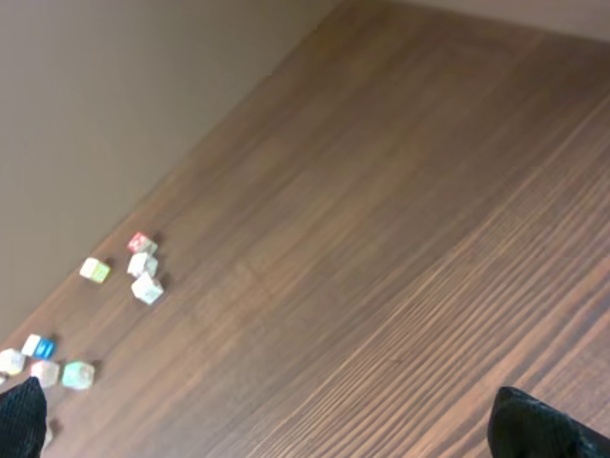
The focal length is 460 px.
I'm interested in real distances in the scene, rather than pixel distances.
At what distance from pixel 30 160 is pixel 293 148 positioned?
1.323 ft

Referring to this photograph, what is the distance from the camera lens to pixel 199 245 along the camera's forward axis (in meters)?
0.696

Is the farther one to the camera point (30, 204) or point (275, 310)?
point (30, 204)

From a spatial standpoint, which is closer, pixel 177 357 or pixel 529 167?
pixel 529 167

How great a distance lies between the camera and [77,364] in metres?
0.636

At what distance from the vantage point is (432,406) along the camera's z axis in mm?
440

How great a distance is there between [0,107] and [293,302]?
492 millimetres

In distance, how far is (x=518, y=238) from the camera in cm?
49.3

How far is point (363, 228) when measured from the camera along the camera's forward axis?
582mm

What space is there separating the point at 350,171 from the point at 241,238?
7.14 inches

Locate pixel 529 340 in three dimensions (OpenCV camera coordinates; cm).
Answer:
(20.5, 10.3, 43.6)

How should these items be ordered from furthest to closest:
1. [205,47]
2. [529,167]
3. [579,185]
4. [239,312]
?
[205,47], [239,312], [529,167], [579,185]

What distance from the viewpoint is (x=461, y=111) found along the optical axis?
0.614m

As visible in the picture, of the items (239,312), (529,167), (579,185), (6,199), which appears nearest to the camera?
(579,185)

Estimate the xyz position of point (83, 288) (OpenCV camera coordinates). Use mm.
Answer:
(-385, 102, 767)

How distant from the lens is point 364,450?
0.443m

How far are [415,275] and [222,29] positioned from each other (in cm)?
51.6

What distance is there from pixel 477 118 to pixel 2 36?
0.624 metres

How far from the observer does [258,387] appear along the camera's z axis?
526mm

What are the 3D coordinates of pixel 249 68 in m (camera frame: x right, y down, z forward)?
(-0.100, -0.284, 0.819)

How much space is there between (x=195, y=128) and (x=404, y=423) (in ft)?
1.953

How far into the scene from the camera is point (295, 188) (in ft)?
2.205

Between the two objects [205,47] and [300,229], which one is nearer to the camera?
[300,229]
